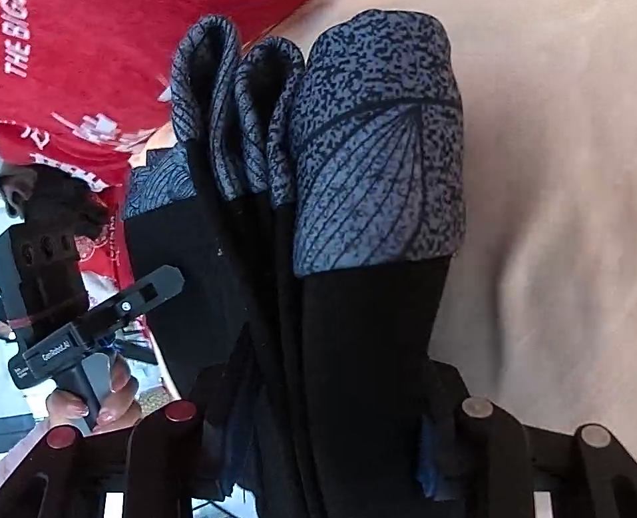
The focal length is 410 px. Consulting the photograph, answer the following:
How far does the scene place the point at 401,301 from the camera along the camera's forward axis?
0.08m

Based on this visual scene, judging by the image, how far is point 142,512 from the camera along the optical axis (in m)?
0.05

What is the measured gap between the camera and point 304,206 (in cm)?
8.3

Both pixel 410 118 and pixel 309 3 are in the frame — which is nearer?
pixel 410 118

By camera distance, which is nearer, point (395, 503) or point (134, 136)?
point (395, 503)

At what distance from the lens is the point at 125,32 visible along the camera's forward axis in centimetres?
24.7

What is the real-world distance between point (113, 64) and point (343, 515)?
0.38 metres

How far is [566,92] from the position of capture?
4.20 inches

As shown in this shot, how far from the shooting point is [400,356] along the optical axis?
8.2 centimetres

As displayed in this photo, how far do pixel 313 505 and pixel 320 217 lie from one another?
0.07 m

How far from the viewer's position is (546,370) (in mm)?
124

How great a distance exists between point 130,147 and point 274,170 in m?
0.60

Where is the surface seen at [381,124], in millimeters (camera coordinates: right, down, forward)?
(12, -25, 73)

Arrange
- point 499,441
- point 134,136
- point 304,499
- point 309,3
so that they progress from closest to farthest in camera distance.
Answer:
point 499,441 → point 304,499 → point 309,3 → point 134,136

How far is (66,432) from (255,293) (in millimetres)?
56

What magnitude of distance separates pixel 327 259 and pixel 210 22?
7.3 cm

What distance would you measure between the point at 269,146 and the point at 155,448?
2.71 inches

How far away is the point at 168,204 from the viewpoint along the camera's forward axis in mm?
233

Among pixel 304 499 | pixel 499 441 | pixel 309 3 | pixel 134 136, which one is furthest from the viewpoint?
pixel 134 136

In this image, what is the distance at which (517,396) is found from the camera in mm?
135

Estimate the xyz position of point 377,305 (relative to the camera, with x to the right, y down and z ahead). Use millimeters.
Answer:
(11, 9, 79)

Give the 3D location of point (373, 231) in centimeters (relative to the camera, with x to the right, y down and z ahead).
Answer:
(1.0, -0.5, 7.5)

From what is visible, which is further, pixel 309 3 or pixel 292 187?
pixel 309 3
